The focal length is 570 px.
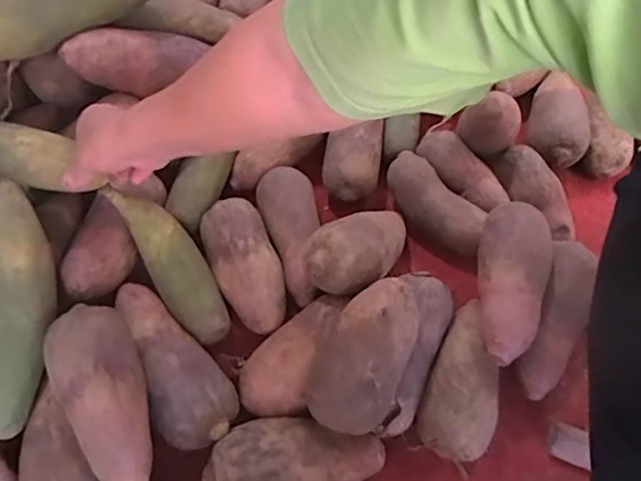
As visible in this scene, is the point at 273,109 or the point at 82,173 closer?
the point at 273,109

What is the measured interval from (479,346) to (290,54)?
36.3 centimetres

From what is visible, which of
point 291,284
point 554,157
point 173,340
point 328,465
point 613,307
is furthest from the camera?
point 554,157

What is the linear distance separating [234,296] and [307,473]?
19.4 centimetres

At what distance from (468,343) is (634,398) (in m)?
0.255

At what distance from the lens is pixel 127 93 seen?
62.3 centimetres

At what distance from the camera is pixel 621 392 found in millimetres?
322

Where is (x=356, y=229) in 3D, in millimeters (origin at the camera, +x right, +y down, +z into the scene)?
(37, -11, 574)

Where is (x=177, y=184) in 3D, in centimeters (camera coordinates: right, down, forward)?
(-16.3, -6.4, 66.3)

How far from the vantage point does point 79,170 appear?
0.532 m

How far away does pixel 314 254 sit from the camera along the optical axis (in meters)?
0.564

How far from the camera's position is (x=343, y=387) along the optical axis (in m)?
0.477

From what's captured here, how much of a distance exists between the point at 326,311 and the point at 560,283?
0.255 meters

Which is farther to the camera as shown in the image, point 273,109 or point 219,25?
point 219,25

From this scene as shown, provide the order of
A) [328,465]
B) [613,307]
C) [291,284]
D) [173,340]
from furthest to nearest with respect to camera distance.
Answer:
[291,284]
[173,340]
[328,465]
[613,307]

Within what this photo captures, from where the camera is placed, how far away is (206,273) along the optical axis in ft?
1.979

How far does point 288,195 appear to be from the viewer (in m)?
0.632

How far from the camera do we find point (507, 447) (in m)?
0.578

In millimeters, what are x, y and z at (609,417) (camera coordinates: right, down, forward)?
(168, 103, 317)

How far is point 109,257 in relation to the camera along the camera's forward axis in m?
0.603

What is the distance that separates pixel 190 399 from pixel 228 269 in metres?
0.146

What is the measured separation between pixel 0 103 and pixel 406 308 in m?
0.487

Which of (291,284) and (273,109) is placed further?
(291,284)
